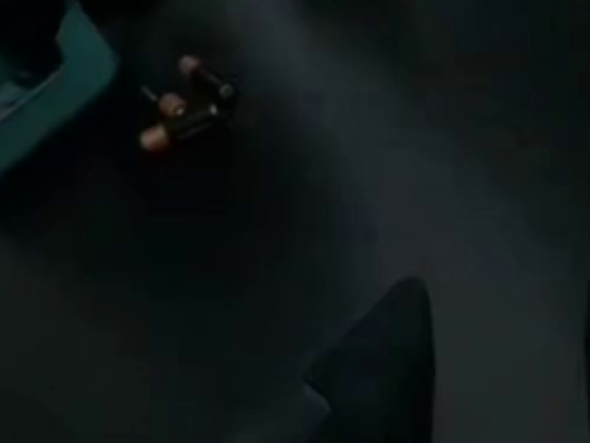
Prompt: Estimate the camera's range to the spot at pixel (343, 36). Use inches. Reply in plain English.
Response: The distance between the lens and the spot at pixel (343, 36) is 17.8 inches.

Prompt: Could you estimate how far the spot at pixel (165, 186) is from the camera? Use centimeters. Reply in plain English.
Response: From where the picture was taken, the spot at pixel (165, 186) is about 46.4 centimeters away.

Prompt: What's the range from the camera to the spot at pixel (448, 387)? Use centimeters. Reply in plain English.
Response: From the lens, the spot at pixel (448, 387) is about 30.9 centimeters away.

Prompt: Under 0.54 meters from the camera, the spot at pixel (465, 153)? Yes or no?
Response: yes

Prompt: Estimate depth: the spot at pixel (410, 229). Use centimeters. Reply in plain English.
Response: The spot at pixel (410, 229) lies at roughly 35.7 centimeters from the camera.

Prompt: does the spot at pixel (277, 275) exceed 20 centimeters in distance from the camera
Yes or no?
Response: yes

